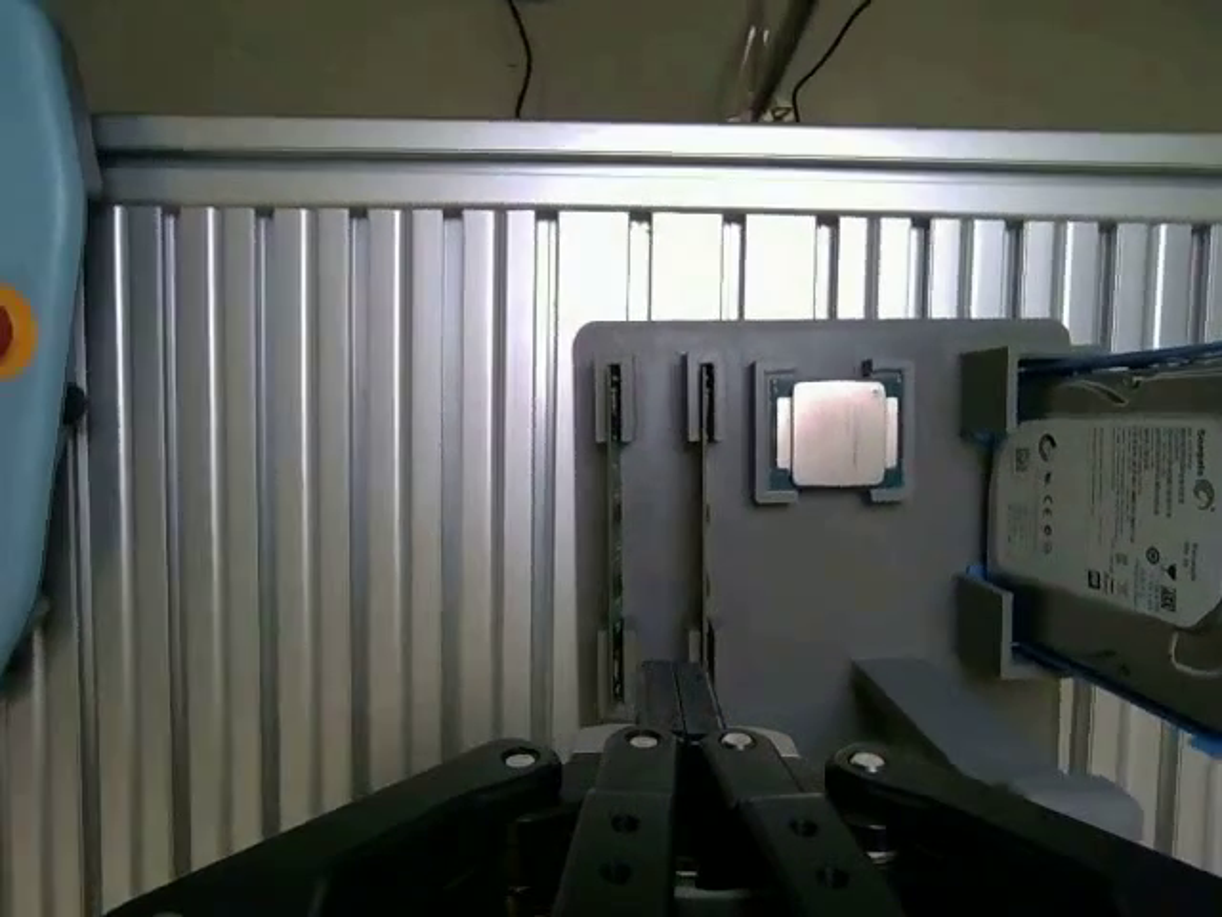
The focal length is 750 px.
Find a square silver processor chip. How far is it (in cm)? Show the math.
Pixel: (842, 444)
Opposite edges: (787, 433), (896, 433)
Apparent span = 896 - 787 = 109 px
Actual span ≈ 4.5 cm
Depth = focal length * actual span / apparent span = 750 * 4.5 / 109 = 31.0 cm
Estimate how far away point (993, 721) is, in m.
0.248
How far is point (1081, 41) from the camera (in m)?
1.163
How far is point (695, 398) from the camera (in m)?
0.292
